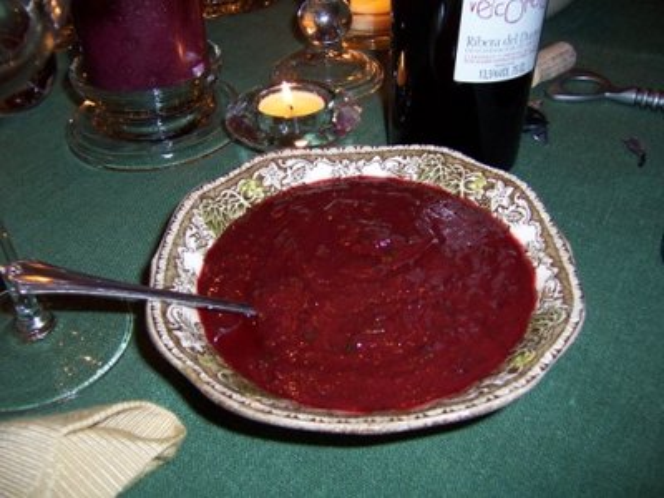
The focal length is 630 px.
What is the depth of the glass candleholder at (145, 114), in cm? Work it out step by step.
Edge pixels: (72, 91), (235, 92)
True span ≈ 10.6 cm
Span in the image = √((235 - 72)² + (92 - 91)²) = 163 px
Distance from the camera = focal length × true span / span in the image = 630 × 10.6 / 163 = 41.0 cm
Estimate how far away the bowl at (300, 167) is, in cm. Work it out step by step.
Edge pixels: (145, 304), (583, 304)
True span ≈ 17.8 cm
Span in the image = 583 - 145 = 438 px
Distance from the camera = focal length × true span / span in the image = 630 × 17.8 / 438 = 25.6 cm
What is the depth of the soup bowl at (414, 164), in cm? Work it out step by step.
Edge pixels: (144, 306), (584, 306)
True span ≈ 17.9 cm
Span in the image = 584 - 144 = 440 px
Distance from the camera = focal length × true span / span in the image = 630 × 17.9 / 440 = 25.6 cm
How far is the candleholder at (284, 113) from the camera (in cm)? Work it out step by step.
Edge pixels: (224, 121), (361, 109)
True span ≈ 8.5 cm
Span in the image = √((361 - 224)² + (121 - 109)²) = 138 px
Distance from the camera = focal length × true span / span in the image = 630 × 8.5 / 138 = 38.8 cm
